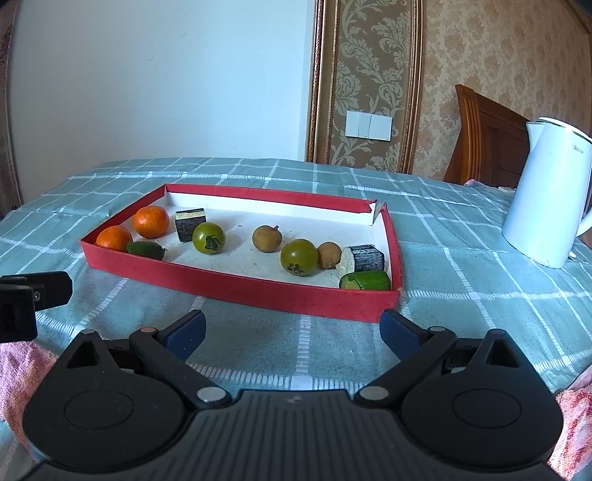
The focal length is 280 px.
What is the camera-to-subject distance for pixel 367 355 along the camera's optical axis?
184 millimetres

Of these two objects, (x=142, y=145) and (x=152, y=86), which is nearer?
(x=152, y=86)

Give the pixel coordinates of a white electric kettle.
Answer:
(547, 192)

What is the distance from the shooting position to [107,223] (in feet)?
0.885

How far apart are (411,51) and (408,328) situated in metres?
1.029

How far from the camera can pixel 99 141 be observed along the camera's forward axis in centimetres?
76.6

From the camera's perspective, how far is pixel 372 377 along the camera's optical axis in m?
0.166

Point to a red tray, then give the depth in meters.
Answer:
(236, 292), 0.211 meters

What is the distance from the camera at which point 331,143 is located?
0.860m

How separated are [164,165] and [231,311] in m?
0.542

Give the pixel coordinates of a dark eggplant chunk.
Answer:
(189, 224)

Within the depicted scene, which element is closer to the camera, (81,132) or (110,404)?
(110,404)

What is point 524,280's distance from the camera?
0.888ft

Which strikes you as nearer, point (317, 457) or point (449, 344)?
point (317, 457)

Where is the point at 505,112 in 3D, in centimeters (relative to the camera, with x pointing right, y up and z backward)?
(100.2, 63.5, -90.4)

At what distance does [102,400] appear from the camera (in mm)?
44

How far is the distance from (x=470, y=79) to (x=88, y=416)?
4.523 ft

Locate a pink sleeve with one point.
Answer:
(18, 374)

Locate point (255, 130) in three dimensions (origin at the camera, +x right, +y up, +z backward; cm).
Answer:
(-13.0, 39.6, -87.7)

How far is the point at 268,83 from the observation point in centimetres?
80.5

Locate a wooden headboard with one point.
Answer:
[485,136]

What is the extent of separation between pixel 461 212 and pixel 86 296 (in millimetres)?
590
